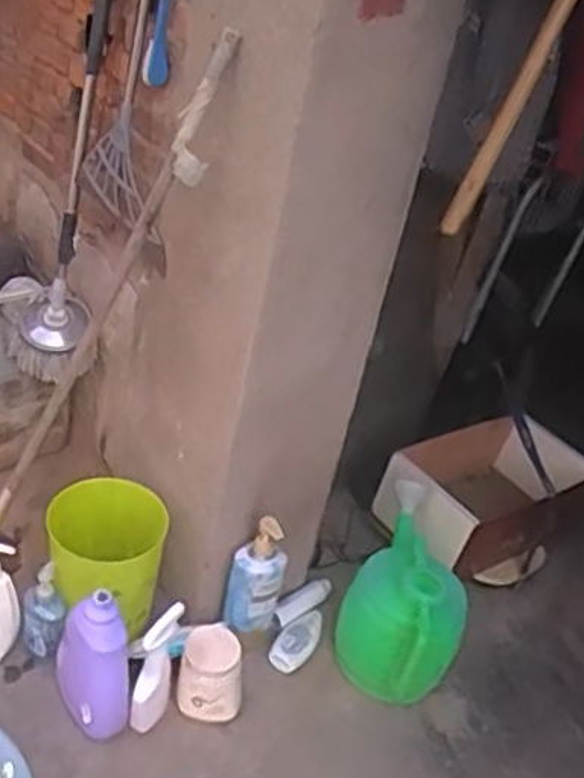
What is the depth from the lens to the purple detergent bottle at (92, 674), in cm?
145.0
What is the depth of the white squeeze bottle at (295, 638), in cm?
166.9
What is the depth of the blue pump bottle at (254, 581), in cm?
157.5
